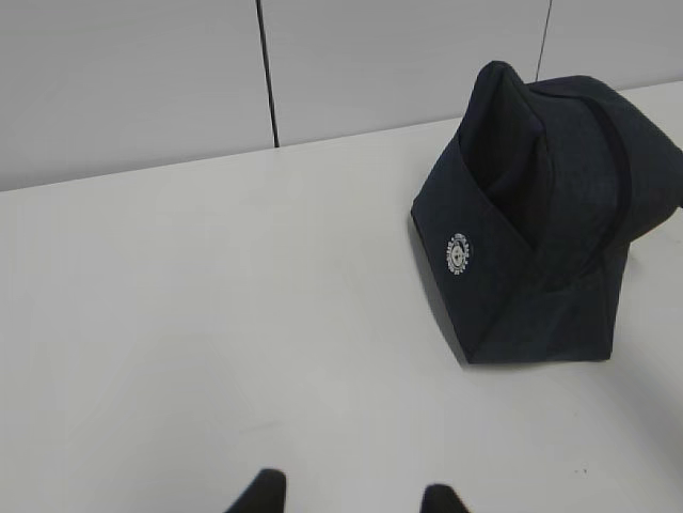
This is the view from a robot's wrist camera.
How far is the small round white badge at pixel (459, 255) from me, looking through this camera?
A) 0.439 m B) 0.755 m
A) 0.439 m

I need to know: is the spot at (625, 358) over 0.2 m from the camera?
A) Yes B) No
A) Yes

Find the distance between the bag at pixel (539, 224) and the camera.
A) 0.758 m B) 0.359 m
B) 0.359 m

